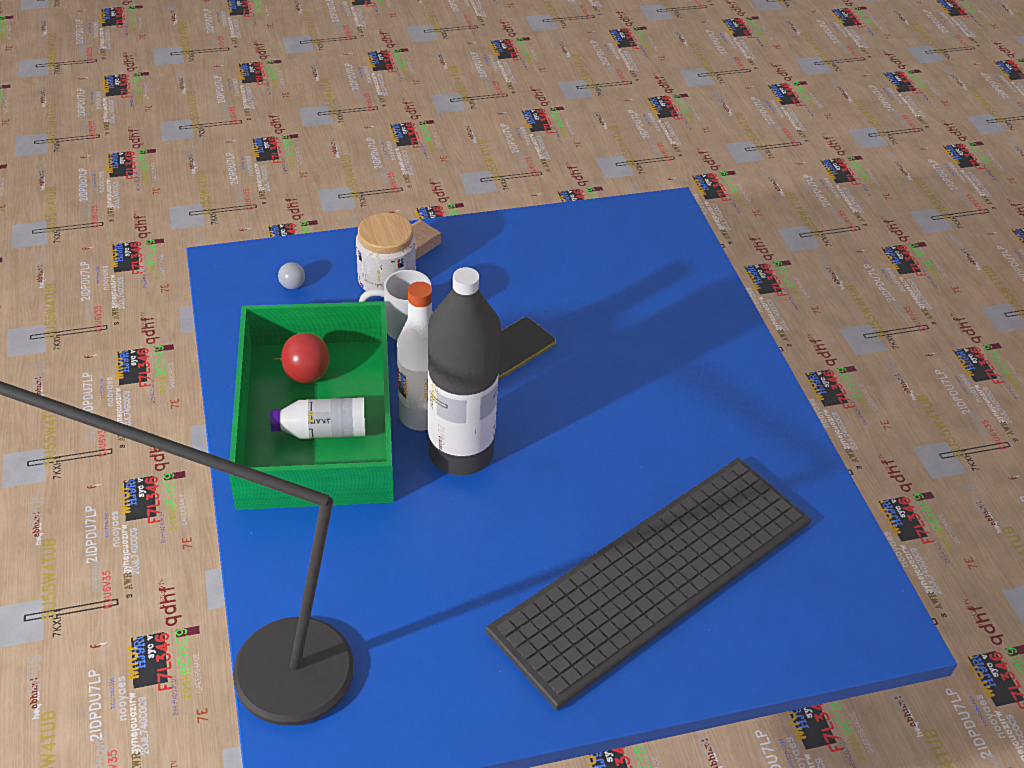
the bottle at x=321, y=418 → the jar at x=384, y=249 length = 0.30 m
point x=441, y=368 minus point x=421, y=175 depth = -1.79 m
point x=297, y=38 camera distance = 3.70 m
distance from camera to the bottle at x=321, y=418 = 1.60 m
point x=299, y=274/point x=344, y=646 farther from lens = point x=299, y=274
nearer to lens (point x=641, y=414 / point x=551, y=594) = point x=551, y=594
